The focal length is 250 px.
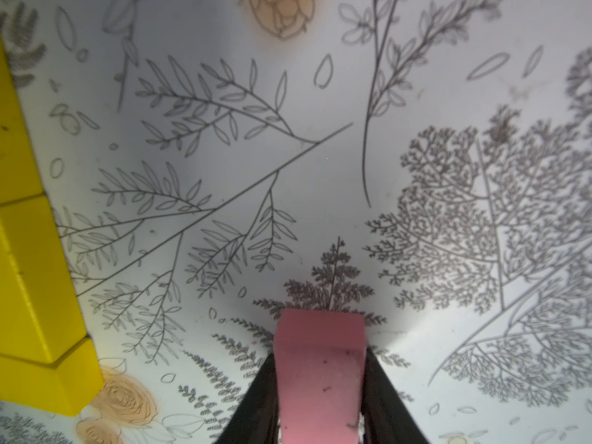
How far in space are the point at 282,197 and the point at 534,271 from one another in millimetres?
80

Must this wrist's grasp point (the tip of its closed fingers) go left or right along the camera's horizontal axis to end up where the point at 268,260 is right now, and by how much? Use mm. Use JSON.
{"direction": "left", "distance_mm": 18}

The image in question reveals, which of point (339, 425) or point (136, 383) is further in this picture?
point (136, 383)

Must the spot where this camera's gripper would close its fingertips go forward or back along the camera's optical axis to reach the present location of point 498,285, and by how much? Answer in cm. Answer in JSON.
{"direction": "back", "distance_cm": 2.1}

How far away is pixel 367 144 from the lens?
2.65 inches

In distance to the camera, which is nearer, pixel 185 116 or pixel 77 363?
pixel 185 116

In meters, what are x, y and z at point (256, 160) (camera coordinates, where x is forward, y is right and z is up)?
(0.075, -0.011, 0.017)

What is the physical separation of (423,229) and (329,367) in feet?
0.163

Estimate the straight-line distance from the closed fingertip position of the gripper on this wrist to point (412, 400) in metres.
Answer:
0.042

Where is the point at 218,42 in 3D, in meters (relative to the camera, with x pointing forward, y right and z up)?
(0.067, -0.020, 0.043)

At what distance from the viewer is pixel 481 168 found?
2.48 inches

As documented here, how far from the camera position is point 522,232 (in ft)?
0.218

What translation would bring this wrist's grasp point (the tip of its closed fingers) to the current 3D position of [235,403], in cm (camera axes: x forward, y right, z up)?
(2.4, -3.7, -2.8)

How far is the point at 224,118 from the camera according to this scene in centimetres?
7.3

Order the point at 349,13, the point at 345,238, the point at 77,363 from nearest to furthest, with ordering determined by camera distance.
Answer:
the point at 349,13
the point at 345,238
the point at 77,363

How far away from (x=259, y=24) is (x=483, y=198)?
73mm

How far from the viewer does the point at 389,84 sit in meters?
0.061

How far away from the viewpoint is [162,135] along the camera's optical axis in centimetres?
7.9

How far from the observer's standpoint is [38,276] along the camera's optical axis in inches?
3.78

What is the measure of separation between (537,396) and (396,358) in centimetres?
5.4

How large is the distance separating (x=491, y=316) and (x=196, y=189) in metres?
0.104

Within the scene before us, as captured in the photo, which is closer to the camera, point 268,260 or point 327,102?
point 327,102

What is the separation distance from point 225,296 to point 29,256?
2.55 inches

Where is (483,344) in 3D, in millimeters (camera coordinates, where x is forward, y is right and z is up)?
(82, 66, -40)

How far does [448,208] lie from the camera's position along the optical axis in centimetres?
6.8

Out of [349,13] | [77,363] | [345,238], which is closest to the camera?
[349,13]

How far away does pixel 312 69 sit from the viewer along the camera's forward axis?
0.064 m
